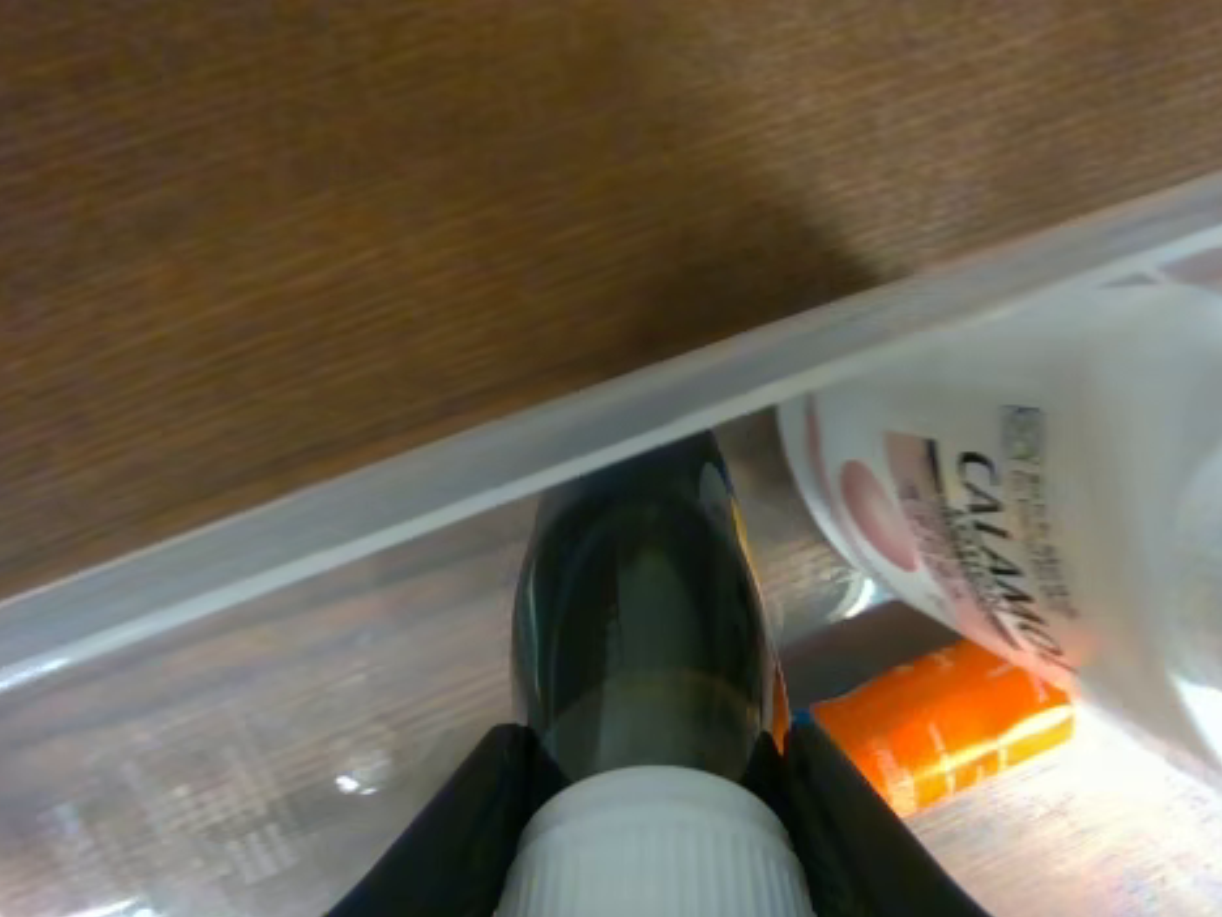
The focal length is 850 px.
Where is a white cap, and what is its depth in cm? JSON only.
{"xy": [654, 850], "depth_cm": 6.9}
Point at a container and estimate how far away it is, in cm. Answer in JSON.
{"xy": [137, 756], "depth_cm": 16.9}
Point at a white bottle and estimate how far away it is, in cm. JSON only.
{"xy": [1090, 482], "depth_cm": 9.1}
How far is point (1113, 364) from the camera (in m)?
0.090
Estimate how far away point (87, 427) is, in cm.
15.8
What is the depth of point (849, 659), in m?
0.192
